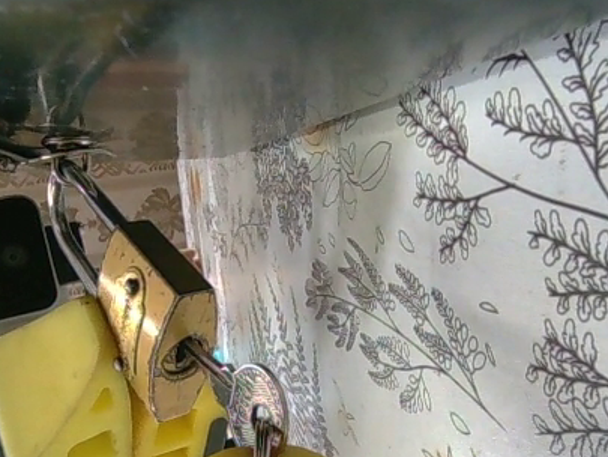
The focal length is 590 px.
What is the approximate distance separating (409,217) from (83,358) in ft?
0.23

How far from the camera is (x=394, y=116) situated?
12.2 centimetres

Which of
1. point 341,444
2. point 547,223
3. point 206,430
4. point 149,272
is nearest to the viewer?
point 547,223

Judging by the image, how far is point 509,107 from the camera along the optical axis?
86 mm

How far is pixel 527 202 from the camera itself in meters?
0.09

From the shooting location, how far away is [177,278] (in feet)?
0.34

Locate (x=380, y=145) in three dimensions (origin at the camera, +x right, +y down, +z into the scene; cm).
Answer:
(1.6, -1.8, 13.0)

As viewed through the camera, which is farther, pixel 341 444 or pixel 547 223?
pixel 341 444

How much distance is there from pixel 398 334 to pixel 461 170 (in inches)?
1.86

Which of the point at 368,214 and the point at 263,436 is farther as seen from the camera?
the point at 368,214

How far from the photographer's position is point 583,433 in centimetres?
7.9

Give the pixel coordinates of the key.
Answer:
(248, 406)

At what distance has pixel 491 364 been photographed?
0.10m

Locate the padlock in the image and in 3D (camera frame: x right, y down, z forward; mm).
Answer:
(153, 322), at (-27, 17, 102)

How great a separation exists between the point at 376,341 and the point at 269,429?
6.2 centimetres

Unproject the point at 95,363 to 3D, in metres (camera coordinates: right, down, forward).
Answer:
(-0.041, 0.026, 0.110)

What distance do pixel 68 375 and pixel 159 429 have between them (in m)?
0.03

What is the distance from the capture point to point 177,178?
72.9cm

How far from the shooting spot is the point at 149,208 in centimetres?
72.4
